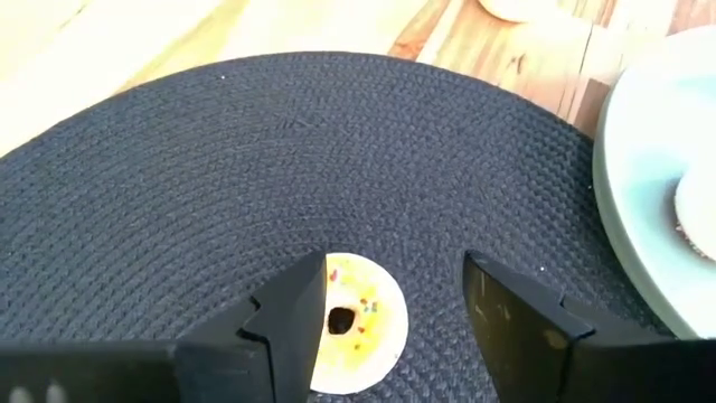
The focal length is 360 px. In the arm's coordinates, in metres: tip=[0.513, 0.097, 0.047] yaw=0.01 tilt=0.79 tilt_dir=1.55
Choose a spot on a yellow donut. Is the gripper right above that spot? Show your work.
Yellow donut: pixel (352, 320)
Going straight down, the gripper lands at: (390, 283)
Offset right in the image ≈ -0.014 m
Offset up in the image ≈ -0.013 m
Image right, in the arm's axes = (cos(yaw), sin(yaw)) = (cos(0.01), sin(0.01)) = (1.000, 0.010)
Image up, in the arm's axes = (-sin(yaw), cos(yaw)) = (-0.010, 1.000)
Move = offset right · image right + offset up · image up = -0.014 · (1.000, 0.010) + (-0.013) · (-0.010, 1.000) = (-0.014, -0.013) m
Target = tip + move = (0.513, 0.097) + (-0.014, -0.013) = (0.499, 0.084) m
Distance to move = √((-0.014)² + (-0.013)²) = 0.019 m
Lined up (within 0.02 m)? 0.019 < 0.02, so yes
